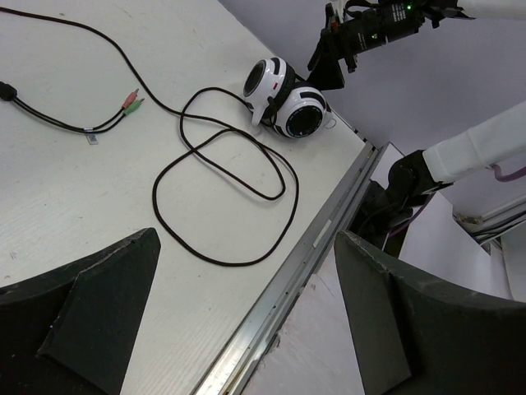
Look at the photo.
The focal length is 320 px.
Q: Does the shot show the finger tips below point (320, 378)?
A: No.
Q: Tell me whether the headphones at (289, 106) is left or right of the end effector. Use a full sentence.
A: For alignment with the headphones at (289, 106), the direction of travel is right.
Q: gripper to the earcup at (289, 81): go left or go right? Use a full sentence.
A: In the photo, the earcup at (289, 81) is found to the right of the gripper.
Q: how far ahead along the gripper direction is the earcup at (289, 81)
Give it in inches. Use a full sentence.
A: The fingertips would draw level with the earcup at (289, 81) after a forward move of 15.3 in.
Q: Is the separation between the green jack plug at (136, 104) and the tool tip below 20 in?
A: yes
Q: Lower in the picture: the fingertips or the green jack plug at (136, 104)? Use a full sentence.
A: The fingertips are lower in the picture.
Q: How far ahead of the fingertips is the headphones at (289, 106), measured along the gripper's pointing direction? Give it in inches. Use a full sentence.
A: Counting only the direction the gripper points, the headphones at (289, 106) is ahead of the jaw tips by 14.3 in.
